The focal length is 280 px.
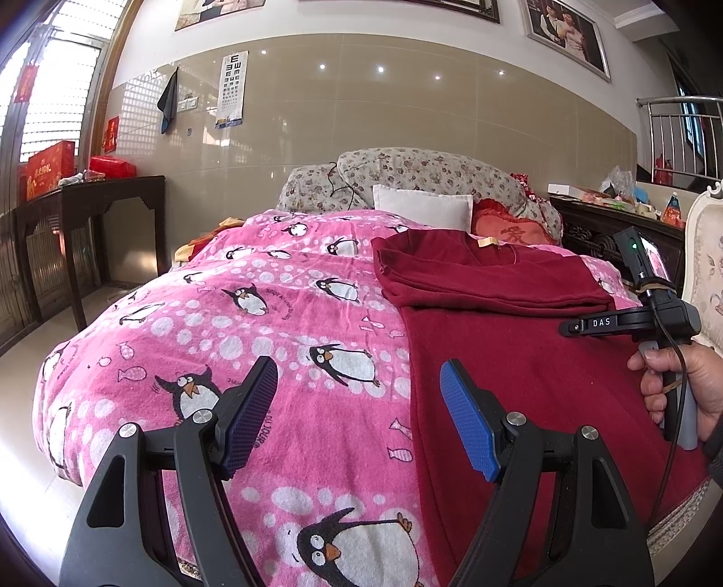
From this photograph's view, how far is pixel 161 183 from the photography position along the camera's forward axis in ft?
4.509

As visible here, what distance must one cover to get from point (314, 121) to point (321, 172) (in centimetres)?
46.6

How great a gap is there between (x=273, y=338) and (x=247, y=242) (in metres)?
0.326

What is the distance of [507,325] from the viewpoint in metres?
0.274

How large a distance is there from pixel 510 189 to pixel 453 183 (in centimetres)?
30.0

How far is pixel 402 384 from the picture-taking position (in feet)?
0.629

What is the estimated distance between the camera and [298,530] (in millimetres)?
83

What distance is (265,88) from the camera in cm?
122.1

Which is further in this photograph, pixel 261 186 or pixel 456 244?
pixel 261 186

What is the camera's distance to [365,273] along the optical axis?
384 millimetres

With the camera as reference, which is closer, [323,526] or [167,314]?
[323,526]

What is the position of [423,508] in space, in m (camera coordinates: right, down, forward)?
(0.030, 0.098, 0.098)

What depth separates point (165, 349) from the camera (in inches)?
6.02

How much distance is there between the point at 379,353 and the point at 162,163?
1983 mm

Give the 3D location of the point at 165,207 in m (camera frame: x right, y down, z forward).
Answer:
(-1.286, -0.591, 1.464)

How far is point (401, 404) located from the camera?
0.172 metres

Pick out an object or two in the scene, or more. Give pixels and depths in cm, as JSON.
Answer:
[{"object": "pink penguin blanket", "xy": [270, 325], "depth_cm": 22.8}]

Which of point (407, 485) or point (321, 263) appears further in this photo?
point (321, 263)
